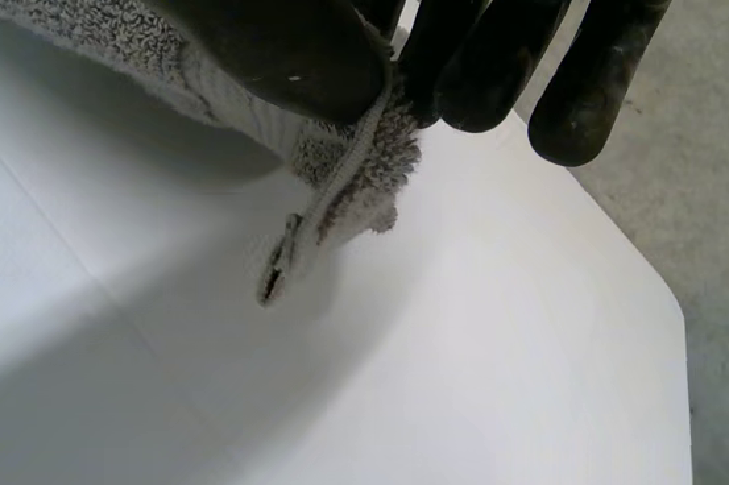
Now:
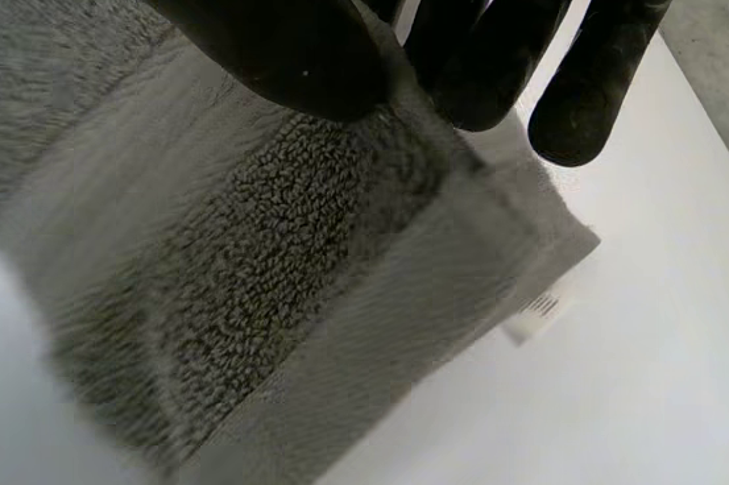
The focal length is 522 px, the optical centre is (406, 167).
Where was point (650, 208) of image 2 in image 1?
[469, 161]
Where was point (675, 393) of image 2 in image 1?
[525, 292]
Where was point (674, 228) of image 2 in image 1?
[490, 173]
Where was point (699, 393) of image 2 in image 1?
[541, 288]
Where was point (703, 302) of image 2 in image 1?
[525, 223]
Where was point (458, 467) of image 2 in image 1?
[387, 388]
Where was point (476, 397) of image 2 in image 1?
[384, 332]
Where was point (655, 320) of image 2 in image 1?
[497, 244]
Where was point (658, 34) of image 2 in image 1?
hidden
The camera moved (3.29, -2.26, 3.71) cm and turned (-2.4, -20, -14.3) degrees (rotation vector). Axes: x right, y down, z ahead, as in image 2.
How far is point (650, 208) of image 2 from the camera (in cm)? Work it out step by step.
In image 1: (469, 161)
Lens distortion: small
With the camera's turn undone = (469, 161) rotated by (2.4, 20, 14.3) degrees = (671, 179)
Disparity in y = 179 - 208 = -29 px
Pixels from centre = 179 - 167 = 12 px
Depth = (focal length × move down - pixels from centre × move ahead) / disparity = (522 × (-2.26) - 12 × 3.71) / (-29) = (-1179.72 - 44.52) / (-29) = -1224.24 / (-29) = 42.2 cm
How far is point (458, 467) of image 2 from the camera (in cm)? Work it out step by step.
In image 1: (387, 388)
Lens distortion: small
With the camera's turn undone = (387, 388) rotated by (2.4, 20, 14.3) degrees = (518, 380)
Disparity in y = 380 - 467 = -87 px
Pixels from centre = 380 - 167 = 213 px
Depth = (focal length × move down - pixels from centre × move ahead) / disparity = (522 × (-2.26) - 213 × 3.71) / (-87) = (-1179.72 - 790.23) / (-87) = -1969.95 / (-87) = 22.6 cm
